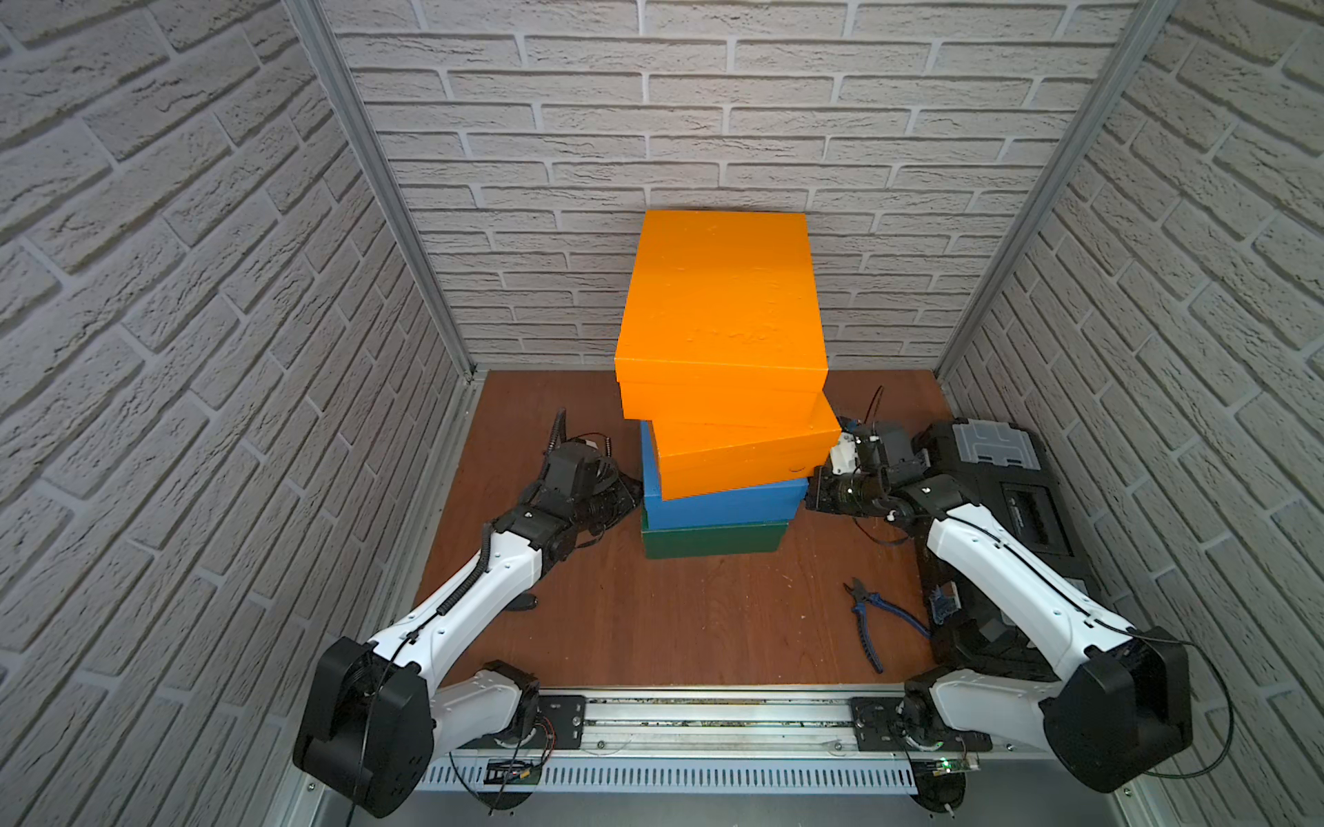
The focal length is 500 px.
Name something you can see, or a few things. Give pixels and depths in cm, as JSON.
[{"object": "blue handled pliers", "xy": [862, 597], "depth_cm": 87.2}]
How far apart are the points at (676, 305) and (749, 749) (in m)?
0.655
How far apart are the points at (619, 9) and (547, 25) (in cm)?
10.9
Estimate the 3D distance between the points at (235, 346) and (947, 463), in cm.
105.1
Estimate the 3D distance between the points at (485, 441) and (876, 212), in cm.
93.5
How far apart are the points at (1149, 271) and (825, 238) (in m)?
0.503
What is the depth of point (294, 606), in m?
0.716
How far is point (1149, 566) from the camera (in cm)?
72.0
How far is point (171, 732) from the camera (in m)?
0.547
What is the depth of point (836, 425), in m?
0.677
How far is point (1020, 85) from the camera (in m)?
0.793
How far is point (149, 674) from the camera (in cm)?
52.2
